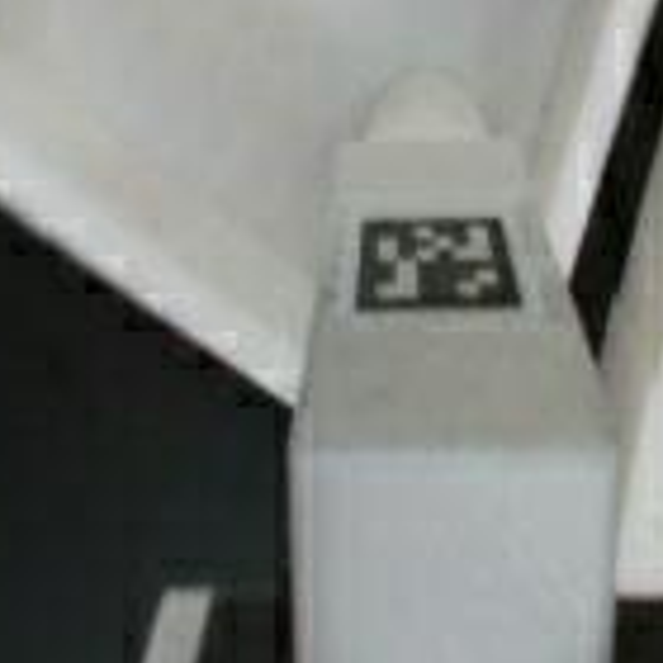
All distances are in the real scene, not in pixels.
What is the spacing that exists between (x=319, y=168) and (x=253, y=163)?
15 mm

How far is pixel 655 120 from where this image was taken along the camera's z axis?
15.6 cm

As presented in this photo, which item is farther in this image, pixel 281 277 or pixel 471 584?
pixel 281 277

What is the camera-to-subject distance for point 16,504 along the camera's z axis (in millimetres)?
193

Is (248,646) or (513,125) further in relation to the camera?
(513,125)

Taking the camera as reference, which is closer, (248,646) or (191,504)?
(248,646)

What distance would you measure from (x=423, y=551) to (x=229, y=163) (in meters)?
0.11

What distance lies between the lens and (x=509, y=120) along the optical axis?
158 millimetres

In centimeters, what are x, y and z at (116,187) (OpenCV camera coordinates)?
(-4.3, -1.7, 15.5)

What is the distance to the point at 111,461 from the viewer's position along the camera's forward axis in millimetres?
188

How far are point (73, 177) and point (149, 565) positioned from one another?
6.5 centimetres

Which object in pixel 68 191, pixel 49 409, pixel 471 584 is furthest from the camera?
pixel 49 409

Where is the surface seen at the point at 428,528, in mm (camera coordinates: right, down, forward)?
(8, 10, 65)

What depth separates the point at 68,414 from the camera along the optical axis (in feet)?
0.61

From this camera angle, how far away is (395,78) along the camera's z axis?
160 millimetres

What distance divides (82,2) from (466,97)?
0.275ft

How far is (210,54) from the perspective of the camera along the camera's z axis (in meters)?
0.16

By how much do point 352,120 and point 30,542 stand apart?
10.1 centimetres

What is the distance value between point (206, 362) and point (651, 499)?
0.10m

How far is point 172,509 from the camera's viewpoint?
7.42 inches

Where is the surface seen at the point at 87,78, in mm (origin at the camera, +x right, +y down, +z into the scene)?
(-53, -31, 168)

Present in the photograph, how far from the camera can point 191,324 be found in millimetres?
145

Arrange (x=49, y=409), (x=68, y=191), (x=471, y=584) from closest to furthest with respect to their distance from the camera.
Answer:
(x=471, y=584), (x=68, y=191), (x=49, y=409)
